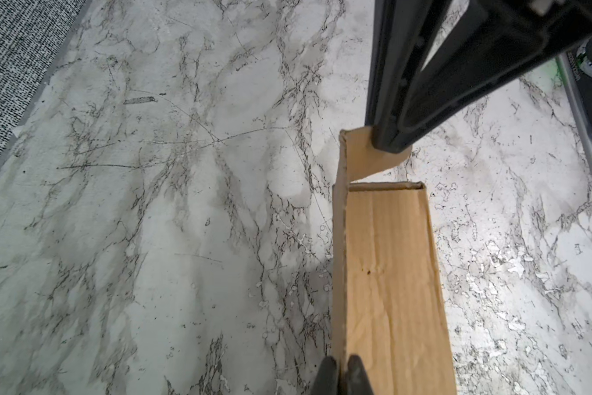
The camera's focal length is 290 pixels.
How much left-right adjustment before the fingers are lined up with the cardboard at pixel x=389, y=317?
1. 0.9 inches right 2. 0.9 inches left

1.

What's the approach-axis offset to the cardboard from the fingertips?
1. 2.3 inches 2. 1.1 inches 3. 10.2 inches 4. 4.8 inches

2.

